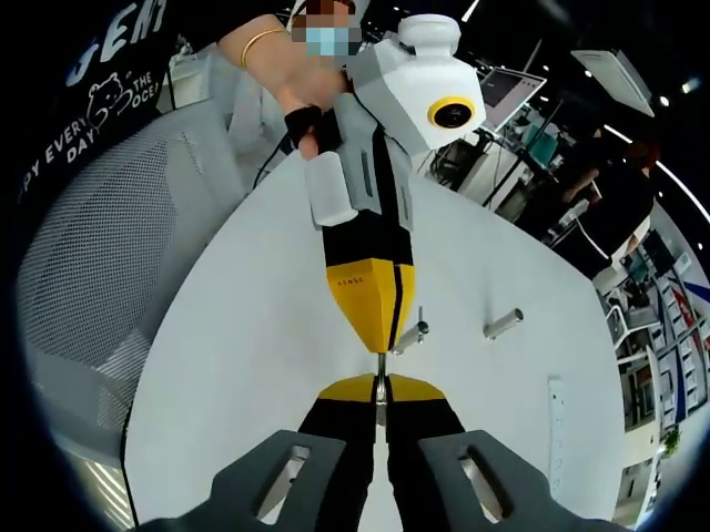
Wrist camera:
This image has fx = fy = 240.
Depth of the point at column 459, row 109 from the viewer?
A. 31.0 cm B. 17.5 cm C. 9.8 cm D. 5.5 cm
C
Is the point at column 366, row 380 further away from the camera than the point at column 312, row 367?
A. Yes B. No
B
Which one is less deep in the scene, the point at column 487, row 226 or the point at column 405, row 191?
A. the point at column 487, row 226 B. the point at column 405, row 191
B
How long would a straight line from the point at column 366, row 380 to the point at column 487, row 226 be?
A. 12.5 cm B. 51.3 cm C. 25.4 cm D. 6.2 cm
B
Is the point at column 213, row 307 out past 50 cm from the camera?
A. Yes B. No
B
How far away does the point at column 407, row 253 sit from the point where this was shot?
A. 13.5 cm B. 25.8 cm C. 3.7 cm D. 7.1 cm
A
